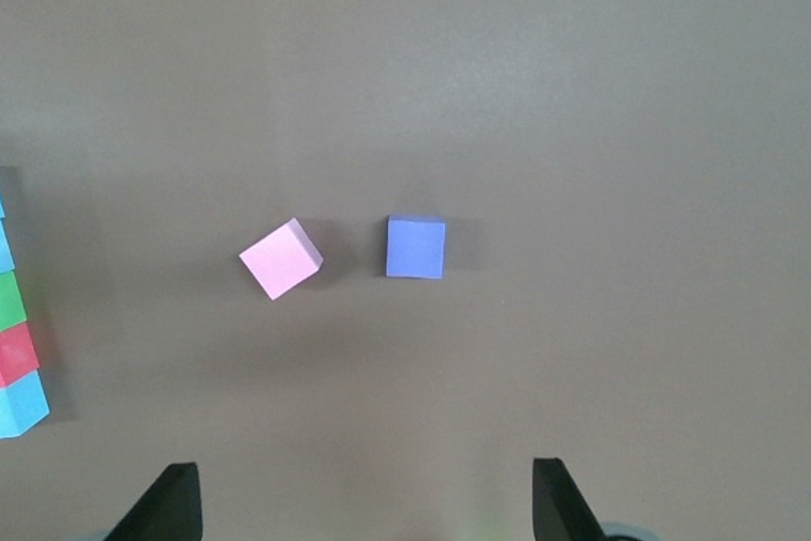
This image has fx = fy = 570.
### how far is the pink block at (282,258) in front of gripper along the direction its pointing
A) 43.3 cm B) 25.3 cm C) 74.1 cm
A

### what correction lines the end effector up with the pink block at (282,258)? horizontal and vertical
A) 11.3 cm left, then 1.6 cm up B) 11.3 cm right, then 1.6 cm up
A

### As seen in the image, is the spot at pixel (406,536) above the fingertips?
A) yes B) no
B

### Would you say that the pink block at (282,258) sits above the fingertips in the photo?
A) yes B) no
A

